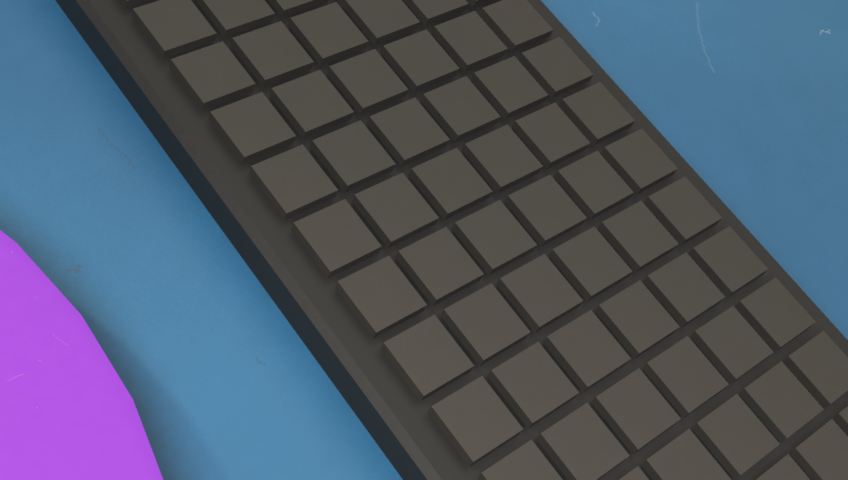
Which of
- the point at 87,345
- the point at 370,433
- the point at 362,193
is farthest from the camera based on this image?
the point at 362,193

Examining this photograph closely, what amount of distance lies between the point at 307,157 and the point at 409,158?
0.091ft

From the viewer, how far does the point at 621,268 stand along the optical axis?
1.036ft

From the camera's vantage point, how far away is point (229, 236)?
11.91 inches

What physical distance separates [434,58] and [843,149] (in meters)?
0.147

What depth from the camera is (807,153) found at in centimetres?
38.8

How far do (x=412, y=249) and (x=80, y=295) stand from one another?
81mm

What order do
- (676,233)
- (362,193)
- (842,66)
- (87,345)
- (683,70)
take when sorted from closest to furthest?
1. (87,345)
2. (362,193)
3. (676,233)
4. (683,70)
5. (842,66)

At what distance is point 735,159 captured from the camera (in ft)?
1.235

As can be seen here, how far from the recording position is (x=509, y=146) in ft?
1.077

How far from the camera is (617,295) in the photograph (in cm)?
31.0

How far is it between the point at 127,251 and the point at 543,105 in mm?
125

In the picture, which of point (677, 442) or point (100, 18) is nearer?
point (677, 442)

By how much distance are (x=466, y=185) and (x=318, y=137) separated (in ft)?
0.134

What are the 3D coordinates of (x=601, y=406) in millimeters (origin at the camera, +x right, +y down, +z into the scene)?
(43, 40, 291)

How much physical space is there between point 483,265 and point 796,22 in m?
0.186

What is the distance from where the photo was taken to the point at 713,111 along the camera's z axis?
15.19 inches

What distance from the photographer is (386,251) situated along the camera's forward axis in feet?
0.987

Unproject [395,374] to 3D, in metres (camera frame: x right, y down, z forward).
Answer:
(-0.007, 0.032, 0.282)

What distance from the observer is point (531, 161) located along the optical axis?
0.328 metres

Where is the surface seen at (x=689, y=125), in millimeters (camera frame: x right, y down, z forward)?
(84, -36, 379)

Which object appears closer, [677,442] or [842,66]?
[677,442]
